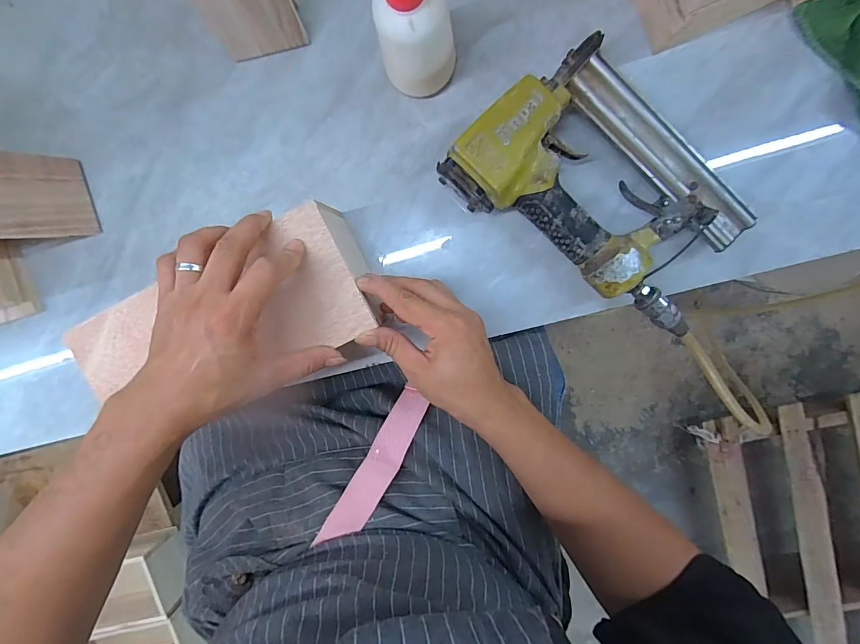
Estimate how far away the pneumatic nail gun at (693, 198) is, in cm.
34.9
